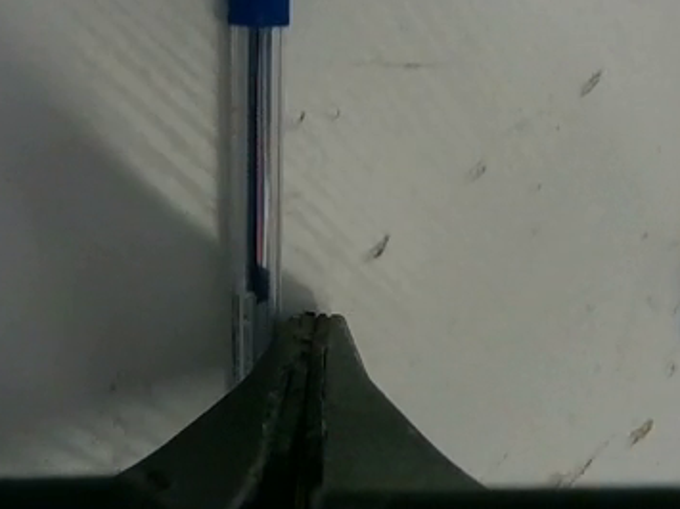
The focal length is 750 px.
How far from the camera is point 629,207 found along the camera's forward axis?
179mm

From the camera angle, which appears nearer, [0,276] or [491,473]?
[0,276]

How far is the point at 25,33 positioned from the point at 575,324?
0.136 m

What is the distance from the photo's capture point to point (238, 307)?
0.143 m

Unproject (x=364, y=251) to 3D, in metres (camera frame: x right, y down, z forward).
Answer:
(0.005, -0.001, 0.152)

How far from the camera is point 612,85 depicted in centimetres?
16.5

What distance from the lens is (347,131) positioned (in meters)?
0.142

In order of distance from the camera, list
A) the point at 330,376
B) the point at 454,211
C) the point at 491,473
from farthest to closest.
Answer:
the point at 491,473
the point at 454,211
the point at 330,376

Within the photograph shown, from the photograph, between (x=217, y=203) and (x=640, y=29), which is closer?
(x=217, y=203)

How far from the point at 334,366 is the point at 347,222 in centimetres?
4.2

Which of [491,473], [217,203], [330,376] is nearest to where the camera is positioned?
[330,376]

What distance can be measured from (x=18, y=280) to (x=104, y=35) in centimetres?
4.3

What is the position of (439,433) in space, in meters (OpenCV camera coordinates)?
(0.023, 0.041, 0.175)

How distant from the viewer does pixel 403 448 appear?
83mm

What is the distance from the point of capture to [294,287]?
148mm

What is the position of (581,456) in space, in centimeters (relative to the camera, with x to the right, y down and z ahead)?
(6.4, 5.3, 19.8)

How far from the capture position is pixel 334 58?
136 millimetres

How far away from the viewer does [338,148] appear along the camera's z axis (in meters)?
0.142

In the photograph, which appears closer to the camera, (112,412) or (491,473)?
(112,412)

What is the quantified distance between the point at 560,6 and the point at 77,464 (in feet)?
0.431

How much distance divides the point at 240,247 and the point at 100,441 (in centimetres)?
4.4

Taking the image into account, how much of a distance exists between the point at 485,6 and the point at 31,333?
0.342ft

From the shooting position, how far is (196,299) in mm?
140
